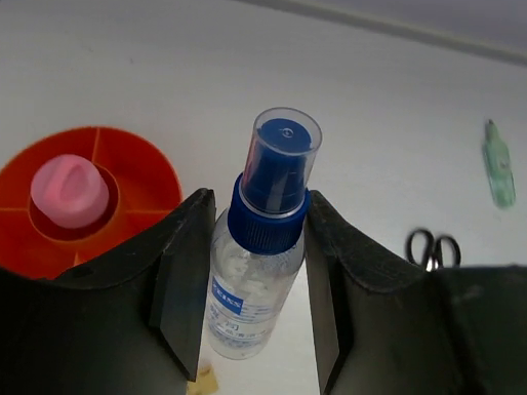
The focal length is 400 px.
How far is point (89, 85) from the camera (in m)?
0.452
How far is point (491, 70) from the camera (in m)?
0.553
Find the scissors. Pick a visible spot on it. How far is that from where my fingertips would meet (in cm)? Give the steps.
Where the fingertips would meet: pixel (258, 198), depth ≈ 14.9 cm
Scissors: pixel (432, 253), depth ≈ 42.4 cm
Ahead = object depth - fingertip depth = 42.4 - 14.9 = 27.5 cm
Right of the fingertips ≈ 17.3 cm
Down from the fingertips ≈ 8.9 cm
Total distance = √(ahead² + right² + down²) = √(27.5² + 17.3² + 8.9²) = 33.7 cm
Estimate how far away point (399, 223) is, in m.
0.434
